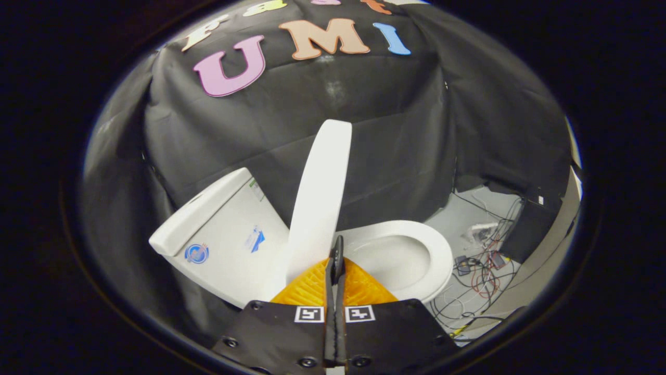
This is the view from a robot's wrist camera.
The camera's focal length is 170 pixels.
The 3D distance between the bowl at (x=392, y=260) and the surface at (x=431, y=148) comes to 65.8 centimeters.
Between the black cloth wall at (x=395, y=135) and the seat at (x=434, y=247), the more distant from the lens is the black cloth wall.
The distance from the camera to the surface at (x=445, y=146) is 76.5 centimeters.
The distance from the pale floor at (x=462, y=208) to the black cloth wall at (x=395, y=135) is 66.5 centimeters.
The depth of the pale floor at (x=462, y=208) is 83.4 centimeters.
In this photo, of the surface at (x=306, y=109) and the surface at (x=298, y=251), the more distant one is the surface at (x=306, y=109).
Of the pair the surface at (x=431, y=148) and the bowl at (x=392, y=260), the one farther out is the surface at (x=431, y=148).
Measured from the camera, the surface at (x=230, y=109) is 45.0 centimeters away.
